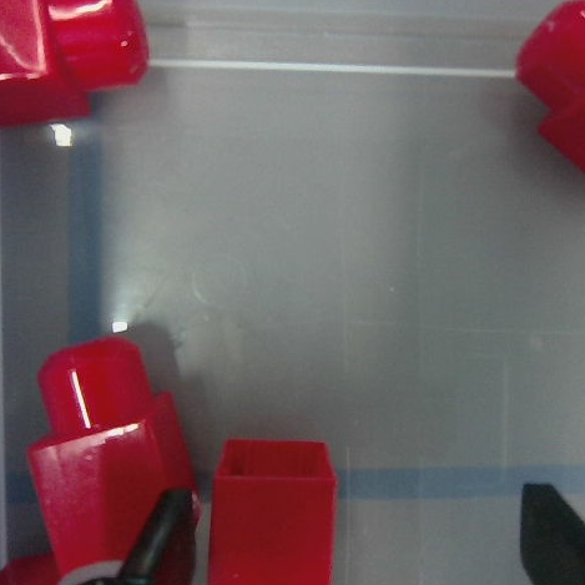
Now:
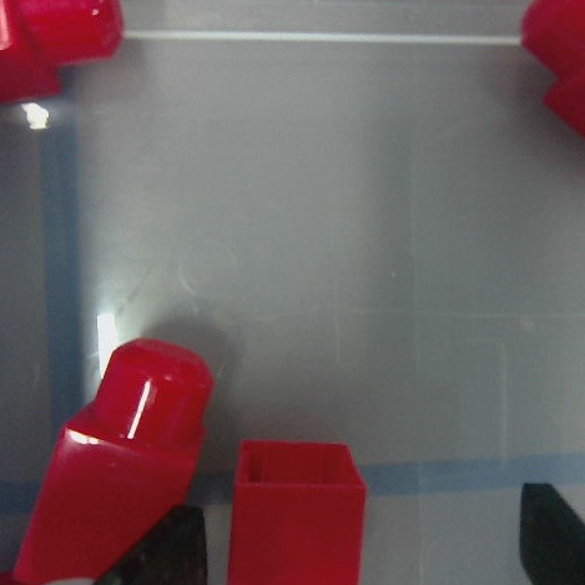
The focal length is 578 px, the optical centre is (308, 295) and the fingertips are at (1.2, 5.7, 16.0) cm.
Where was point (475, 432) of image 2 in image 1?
[477, 441]
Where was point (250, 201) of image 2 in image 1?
[261, 217]
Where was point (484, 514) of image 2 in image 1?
[485, 520]
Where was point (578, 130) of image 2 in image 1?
[571, 158]
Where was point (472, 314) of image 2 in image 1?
[473, 329]
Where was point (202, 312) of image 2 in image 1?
[212, 320]
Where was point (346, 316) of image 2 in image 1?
[349, 327]
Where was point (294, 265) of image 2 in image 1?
[301, 277]
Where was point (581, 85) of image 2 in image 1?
[572, 117]
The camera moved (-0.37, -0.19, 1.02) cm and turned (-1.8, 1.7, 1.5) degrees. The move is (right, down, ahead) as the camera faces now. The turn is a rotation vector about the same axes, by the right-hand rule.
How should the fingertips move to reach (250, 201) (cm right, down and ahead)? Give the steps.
In image 1: (261, 217)
Lens distortion: small, but the parallax is too slight for a reliable depth
Estimated depth ≈ 16.9 cm
Right of the camera = (x − centre x) × depth ÷ focal length = (250 − 308) × 16.9 ÷ 578 = -1.7 cm
Down from the camera = (y − centre y) × depth ÷ focal length = (201 − 295) × 16.9 ÷ 578 = -2.7 cm
Offset = (right, down, depth) − fingertips = (-1.7, -2.7, 16.9) − (1.2, 5.7, 16.0) = (-2.9, -8.4, 0.9) cm
Between the fingers? no
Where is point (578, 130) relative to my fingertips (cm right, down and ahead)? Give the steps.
In image 1: (571, 158)
Lens distortion: small
Corrected for the turn = (571, 158) rotated by (1.8, -1.7, -1.5) degrees = (549, 134)
Disparity in x = 549 − 578 = -29 px
Pixels from centre = 549 − 308 = 241 px
Depth = (focal length × move right − pixels from centre × move ahead) ÷ disparity = (578 × (-0.37) − 241 × 1.02) ÷ (-29) = (-213.86 − 245.82) ÷ (-29) = -459.68 ÷ (-29) = 15.9 cm
Right of the camera = (x − centre x) × depth ÷ focal length = (578 − 308) × 15.9 ÷ 578 = 7.4 cm
Down from the camera = (y − centre y) × depth ÷ focal length = (130 − 295) × 15.9 ÷ 578 = -4.5 cm
Offset = (right, down, depth) − fingertips = (7.4, -4.5, 15.9) − (1.2, 5.7, 16.0) = (6.2, -10.2, -0.1) cm
Between the fingers? no
